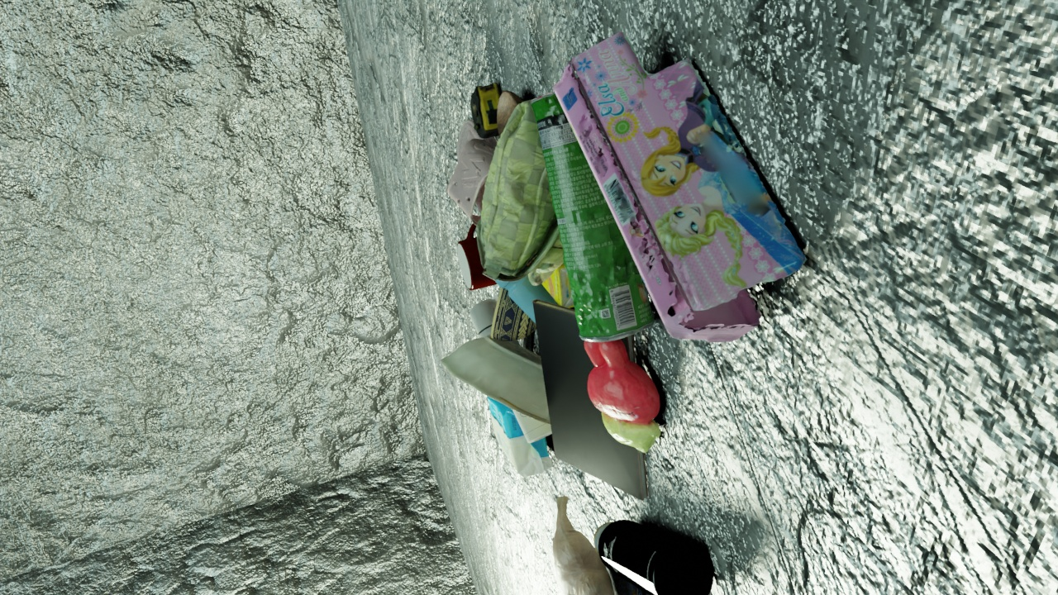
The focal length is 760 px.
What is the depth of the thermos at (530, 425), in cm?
114.5
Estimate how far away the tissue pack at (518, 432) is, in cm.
126.1
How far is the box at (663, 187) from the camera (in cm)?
52.6
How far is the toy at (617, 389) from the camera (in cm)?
75.1
